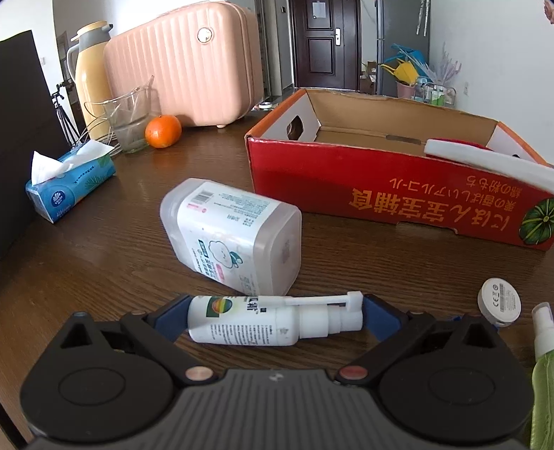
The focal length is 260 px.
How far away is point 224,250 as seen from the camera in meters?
0.14

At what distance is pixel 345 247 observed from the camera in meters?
0.20

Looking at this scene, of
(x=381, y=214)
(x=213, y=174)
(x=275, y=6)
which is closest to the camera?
(x=381, y=214)

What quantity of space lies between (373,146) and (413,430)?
0.37m

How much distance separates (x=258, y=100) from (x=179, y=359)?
51.3 cm

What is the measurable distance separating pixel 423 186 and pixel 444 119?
24.0 cm

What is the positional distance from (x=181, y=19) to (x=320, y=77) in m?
4.45

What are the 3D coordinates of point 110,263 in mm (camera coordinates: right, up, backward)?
(-153, -35, -207)

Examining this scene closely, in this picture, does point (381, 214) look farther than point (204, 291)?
Yes

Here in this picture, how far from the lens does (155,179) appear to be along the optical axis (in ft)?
1.06

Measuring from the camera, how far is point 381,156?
0.18 metres

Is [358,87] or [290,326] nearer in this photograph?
[290,326]

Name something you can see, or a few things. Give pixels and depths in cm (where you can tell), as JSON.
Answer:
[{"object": "clear tub", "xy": [232, 237]}, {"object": "blue tissue pack", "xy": [68, 189], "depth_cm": 27.6}, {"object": "orange", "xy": [163, 131], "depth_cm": 38.6}, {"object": "clear glass", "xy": [128, 120]}, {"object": "white spray bottle", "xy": [264, 320], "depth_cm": 12.7}]

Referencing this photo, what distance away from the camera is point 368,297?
128mm

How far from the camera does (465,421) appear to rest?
3.3cm

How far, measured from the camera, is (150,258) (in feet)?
0.69

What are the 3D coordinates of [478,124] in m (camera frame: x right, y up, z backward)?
(0.315, 0.160, -0.302)

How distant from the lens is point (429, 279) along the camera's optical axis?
0.17 meters
